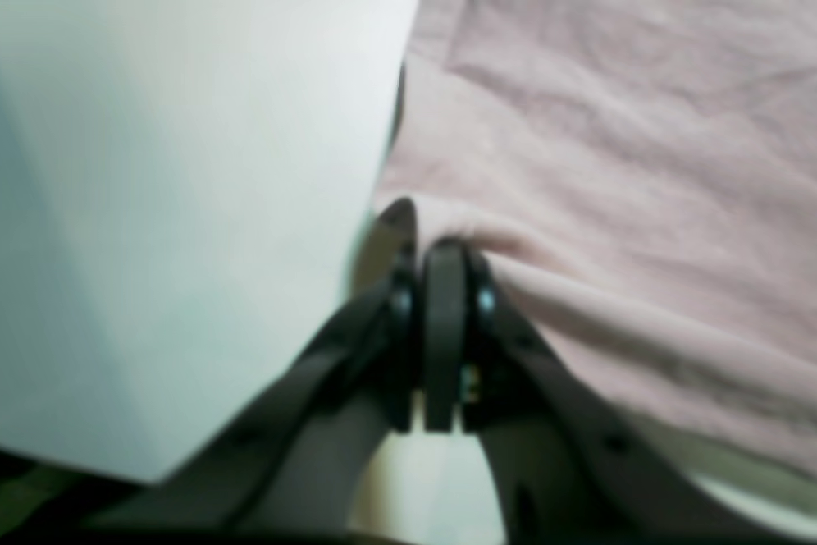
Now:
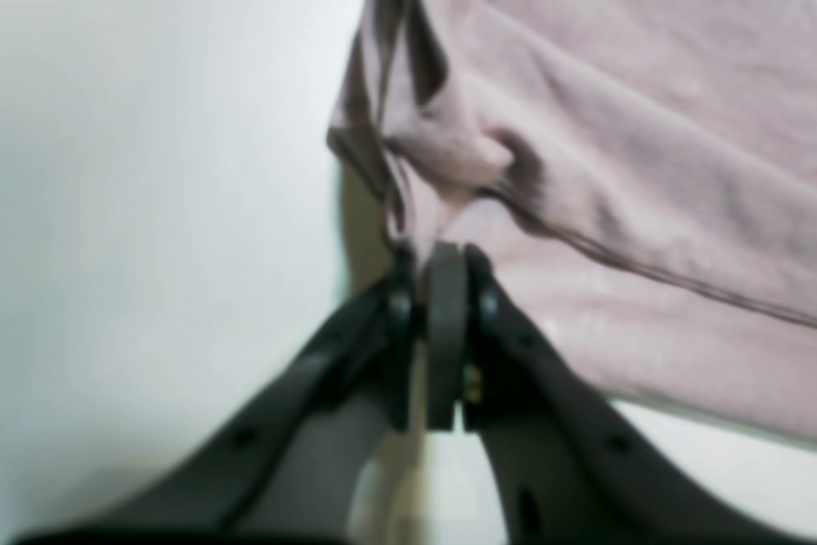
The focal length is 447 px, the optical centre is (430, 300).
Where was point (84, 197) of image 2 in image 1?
[258, 82]
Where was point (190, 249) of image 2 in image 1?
[317, 114]
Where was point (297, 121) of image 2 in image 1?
[383, 34]
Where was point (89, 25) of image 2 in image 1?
out of view
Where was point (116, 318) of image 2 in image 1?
[272, 156]
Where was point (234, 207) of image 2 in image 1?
[343, 88]
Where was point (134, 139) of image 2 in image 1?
[288, 47]
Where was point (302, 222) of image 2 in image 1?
[384, 99]
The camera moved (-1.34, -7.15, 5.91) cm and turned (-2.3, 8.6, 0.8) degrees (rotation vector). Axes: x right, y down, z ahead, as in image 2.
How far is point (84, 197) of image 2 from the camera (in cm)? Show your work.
Same point in image 1: (258, 82)
Lens distortion: small
With the camera's turn undone = (258, 82) rotated by (2.3, -8.6, -0.8) degrees = (167, 45)
Disparity in y = 45 - 197 = -152 px
Pixels from centre = 45 - 300 = -255 px
Depth = (focal length * move down - pixels from centre * move ahead) / disparity = (447 * (-7.15) - (-255) * 5.91) / (-152) = (-3196.05 - (-1507.05)) / (-152) = -1689 / (-152) = 11.1 cm
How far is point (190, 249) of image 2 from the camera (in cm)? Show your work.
Same point in image 1: (317, 114)
Lens distortion: small
With the camera's turn undone = (317, 114) rotated by (2.3, -8.6, -0.8) degrees = (236, 84)
Disparity in y = 84 - 249 = -165 px
Pixels from centre = 84 - 300 = -216 px
Depth = (focal length * move down - pixels from centre * move ahead) / disparity = (447 * (-7.15) - (-216) * 5.91) / (-165) = (-3196.05 - (-1276.56)) / (-165) = -1919.49 / (-165) = 11.6 cm
